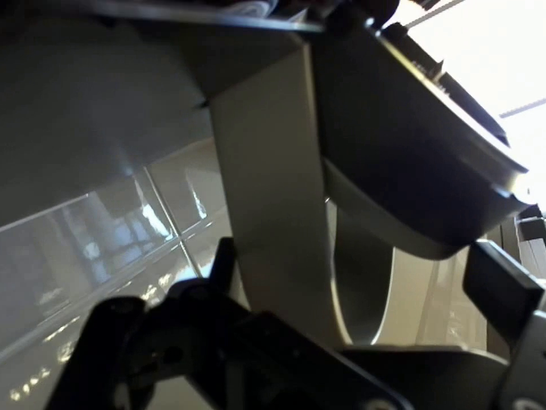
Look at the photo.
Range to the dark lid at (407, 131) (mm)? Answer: 113
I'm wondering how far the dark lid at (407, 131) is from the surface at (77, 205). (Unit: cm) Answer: 38.9
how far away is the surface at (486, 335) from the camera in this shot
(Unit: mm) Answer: 413
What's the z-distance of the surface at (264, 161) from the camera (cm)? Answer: 12.1
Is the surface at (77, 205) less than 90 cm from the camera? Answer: yep
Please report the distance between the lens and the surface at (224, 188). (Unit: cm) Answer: 13.2
